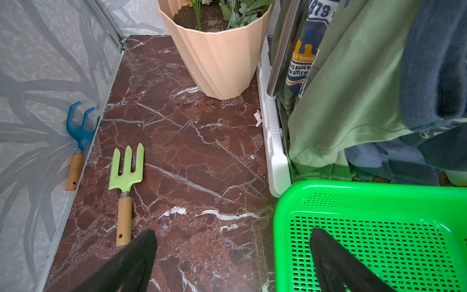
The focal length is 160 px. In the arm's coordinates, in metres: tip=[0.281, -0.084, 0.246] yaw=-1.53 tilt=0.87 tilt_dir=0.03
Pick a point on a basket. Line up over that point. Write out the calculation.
Basket: pixel (399, 226)
Where the gripper would land: (232, 224)
Gap right in the picture ≈ 0.314 m
Gap up in the picture ≈ -0.005 m
Picture right, in the arm's axes = (cos(yaw), sin(yaw)) = (cos(-1.53), sin(-1.53)) = (0.041, -0.999)
Picture up, in the arm's axes = (-sin(yaw), cos(yaw)) = (0.999, 0.041)
Move = gap right × picture right + gap up × picture up = 0.314 × (0.041, -0.999) + (-0.005) × (0.999, 0.041) = (0.008, -0.314) m
Target = tip + move = (0.281, -0.084) + (0.008, -0.314) = (0.289, -0.398) m
Distance to move = √(0.008² + (-0.314)²) = 0.314 m
Lined up to begin with (within 0.02 m)? 0.314 ≥ 0.02, so no
